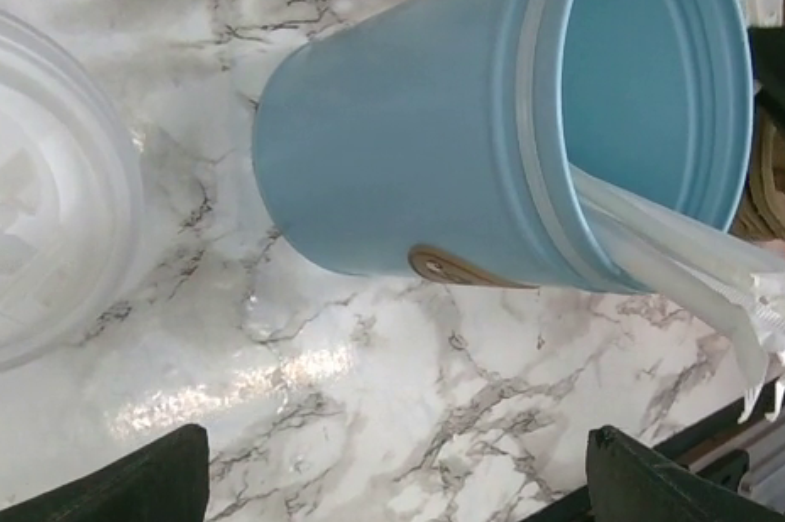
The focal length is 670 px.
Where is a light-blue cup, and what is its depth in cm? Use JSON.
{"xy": [418, 134], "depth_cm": 19.7}
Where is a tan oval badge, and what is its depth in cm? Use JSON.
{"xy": [433, 264], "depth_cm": 22.8}
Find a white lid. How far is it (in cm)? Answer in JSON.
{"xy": [9, 163], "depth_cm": 17.7}
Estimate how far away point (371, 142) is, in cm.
21.5
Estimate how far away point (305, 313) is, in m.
0.297
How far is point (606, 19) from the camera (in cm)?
22.4
